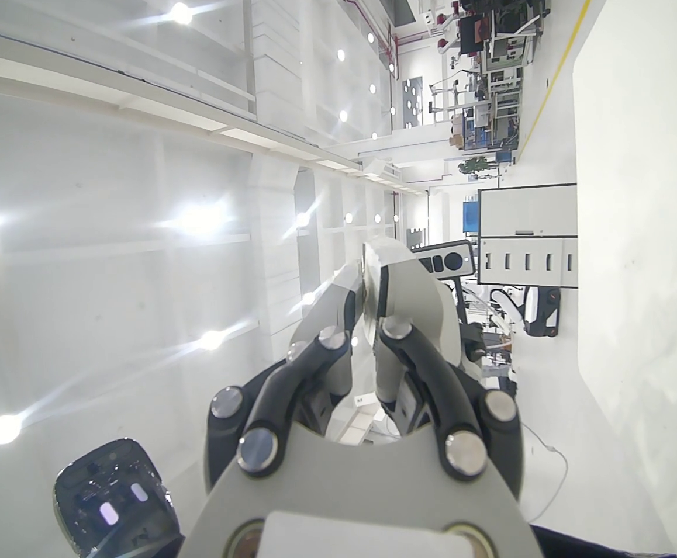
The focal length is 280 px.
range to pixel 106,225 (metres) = 2.64
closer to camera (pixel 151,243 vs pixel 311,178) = pixel 151,243
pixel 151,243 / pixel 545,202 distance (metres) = 3.73
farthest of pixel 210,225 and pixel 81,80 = pixel 210,225
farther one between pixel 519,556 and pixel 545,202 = pixel 545,202
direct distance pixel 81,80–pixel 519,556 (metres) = 3.26
